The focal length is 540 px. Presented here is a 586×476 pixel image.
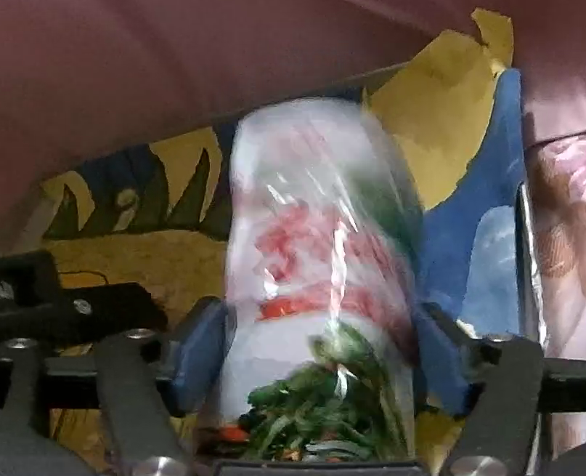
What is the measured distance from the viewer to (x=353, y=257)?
13.2cm

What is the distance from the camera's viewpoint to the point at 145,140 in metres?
0.36

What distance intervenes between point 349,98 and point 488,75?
0.09 metres

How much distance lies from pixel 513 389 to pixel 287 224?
2.93 inches

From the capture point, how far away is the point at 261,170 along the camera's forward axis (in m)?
0.14

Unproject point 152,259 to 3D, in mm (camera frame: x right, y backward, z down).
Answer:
(-81, -307, 13)

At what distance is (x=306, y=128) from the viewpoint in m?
0.15

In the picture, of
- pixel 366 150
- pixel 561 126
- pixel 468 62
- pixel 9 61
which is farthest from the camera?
pixel 9 61

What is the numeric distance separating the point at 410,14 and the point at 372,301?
0.659 feet

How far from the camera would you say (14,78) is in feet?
1.03

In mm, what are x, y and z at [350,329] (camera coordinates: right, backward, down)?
(13, -123, 21)

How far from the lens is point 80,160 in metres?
0.38

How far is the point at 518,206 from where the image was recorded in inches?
6.86

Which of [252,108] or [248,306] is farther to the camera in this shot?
[252,108]

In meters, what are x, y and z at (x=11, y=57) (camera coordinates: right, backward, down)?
(-0.185, -0.305, -0.112)

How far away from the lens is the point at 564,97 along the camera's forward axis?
0.21 m

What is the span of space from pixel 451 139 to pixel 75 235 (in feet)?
0.88

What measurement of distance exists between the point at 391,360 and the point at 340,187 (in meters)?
0.05

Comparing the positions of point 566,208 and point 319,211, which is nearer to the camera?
point 319,211

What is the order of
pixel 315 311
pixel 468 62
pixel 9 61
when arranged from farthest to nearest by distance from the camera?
pixel 9 61 → pixel 468 62 → pixel 315 311

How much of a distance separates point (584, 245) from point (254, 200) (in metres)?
0.11

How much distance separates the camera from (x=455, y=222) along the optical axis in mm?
211

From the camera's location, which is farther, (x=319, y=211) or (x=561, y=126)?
(x=561, y=126)
